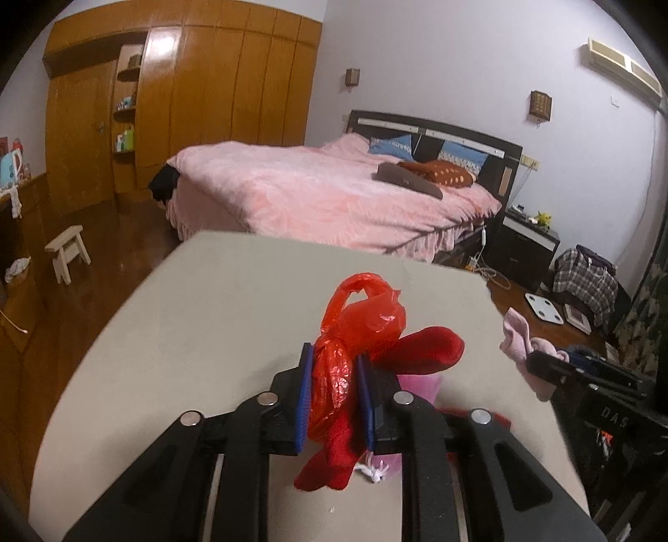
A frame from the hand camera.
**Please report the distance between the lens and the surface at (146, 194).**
212.2 centimetres.

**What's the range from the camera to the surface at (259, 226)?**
55.7 centimetres.

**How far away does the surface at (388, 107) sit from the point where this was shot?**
221.2 centimetres.

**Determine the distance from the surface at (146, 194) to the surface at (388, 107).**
279.0 centimetres.

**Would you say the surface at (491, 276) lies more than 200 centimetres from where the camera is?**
No.

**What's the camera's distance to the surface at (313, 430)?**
9.6 centimetres.

